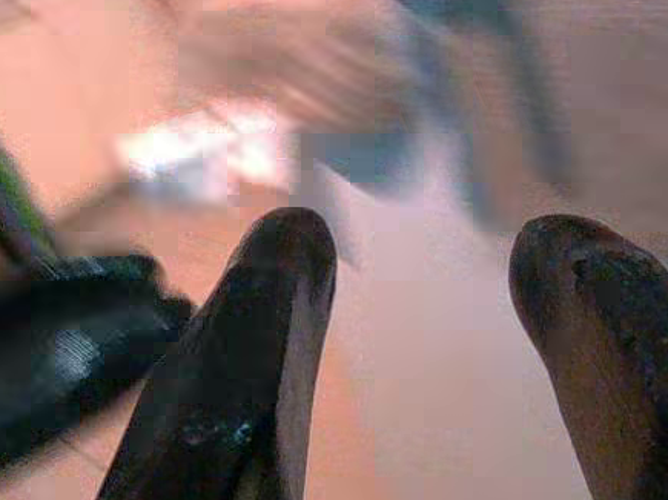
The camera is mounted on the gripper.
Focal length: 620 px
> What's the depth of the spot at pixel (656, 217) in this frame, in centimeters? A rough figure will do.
31 cm, roughly.
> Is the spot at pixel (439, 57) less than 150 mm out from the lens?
No
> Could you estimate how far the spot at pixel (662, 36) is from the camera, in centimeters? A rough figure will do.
Around 25 cm.
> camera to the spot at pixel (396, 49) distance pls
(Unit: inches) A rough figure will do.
Maybe 13 in.
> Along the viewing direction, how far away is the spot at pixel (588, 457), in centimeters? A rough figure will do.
It's 8 cm away.
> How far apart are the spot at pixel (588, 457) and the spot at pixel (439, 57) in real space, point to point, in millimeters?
It's about 285 mm.
